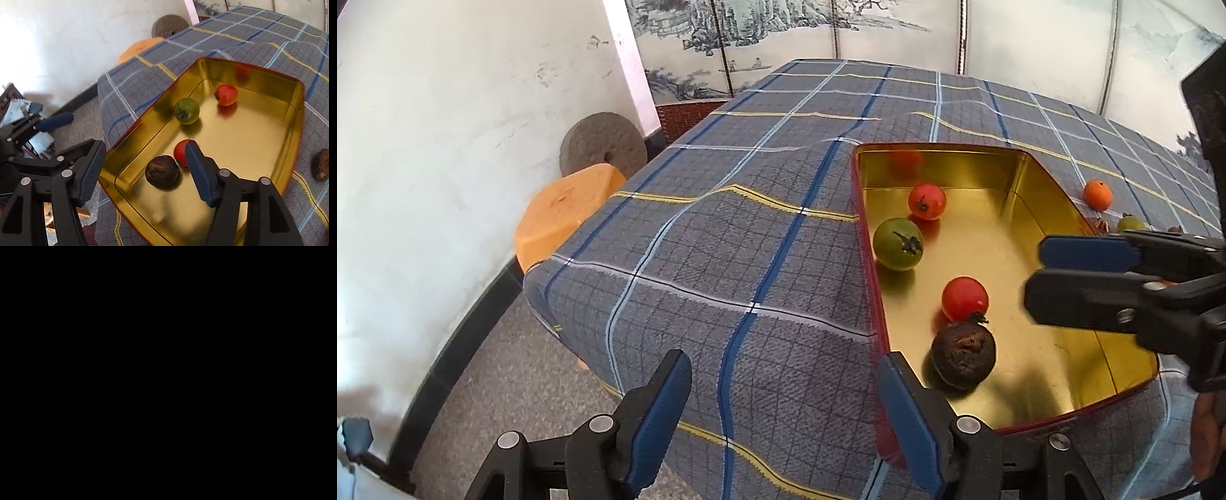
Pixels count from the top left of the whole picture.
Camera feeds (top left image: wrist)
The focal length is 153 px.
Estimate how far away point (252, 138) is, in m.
0.15
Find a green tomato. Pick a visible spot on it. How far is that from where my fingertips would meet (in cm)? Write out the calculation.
Where the fingertips would meet: pixel (146, 145), depth ~ 12.9 cm
Green tomato: pixel (186, 110), depth ~ 18.8 cm
Ahead = object depth - fingertip depth = 18.8 - 12.9 = 5.9 cm
Right of the fingertips ~ 5.2 cm
Down from the fingertips ~ -2.8 cm
Distance = sqrt(ahead**2 + right**2 + down**2) = sqrt(5.9**2 + 5.2**2 + (-2.8)**2) = 8.3 cm
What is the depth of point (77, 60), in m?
1.44
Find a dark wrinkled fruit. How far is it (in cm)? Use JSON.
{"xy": [162, 171], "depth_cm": 14.9}
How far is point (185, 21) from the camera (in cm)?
148.6
